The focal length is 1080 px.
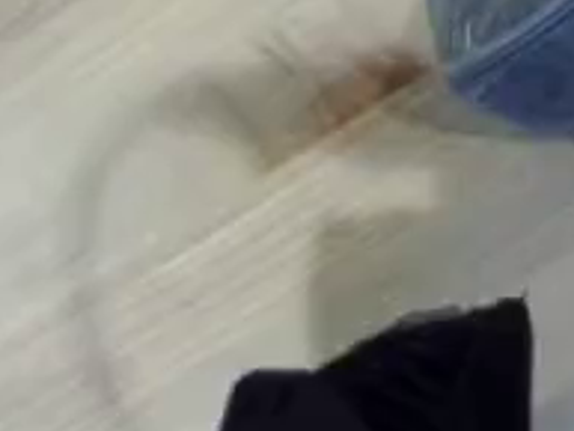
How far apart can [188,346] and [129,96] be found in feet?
0.321

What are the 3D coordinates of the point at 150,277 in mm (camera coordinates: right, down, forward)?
(-50, 24, 437)

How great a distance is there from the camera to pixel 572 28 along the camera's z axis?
351 millimetres

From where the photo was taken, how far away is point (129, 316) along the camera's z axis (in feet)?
1.438

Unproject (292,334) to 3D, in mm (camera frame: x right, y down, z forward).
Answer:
(3, 47, 434)

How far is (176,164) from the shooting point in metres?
0.436

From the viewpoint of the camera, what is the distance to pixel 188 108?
435 mm

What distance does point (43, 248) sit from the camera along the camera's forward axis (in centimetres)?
44.0

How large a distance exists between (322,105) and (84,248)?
4.12 inches

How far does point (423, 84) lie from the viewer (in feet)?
1.402

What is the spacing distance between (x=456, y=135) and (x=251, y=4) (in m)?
0.093

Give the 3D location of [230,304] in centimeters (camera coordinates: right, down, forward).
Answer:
(-2.0, 3.5, 43.5)

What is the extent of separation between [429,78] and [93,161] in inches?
5.16

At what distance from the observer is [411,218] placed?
0.429 meters

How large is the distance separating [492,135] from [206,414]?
156 millimetres

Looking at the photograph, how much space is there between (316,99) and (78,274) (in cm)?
11.2

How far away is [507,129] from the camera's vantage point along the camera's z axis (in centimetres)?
42.5

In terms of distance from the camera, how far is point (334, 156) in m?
0.431
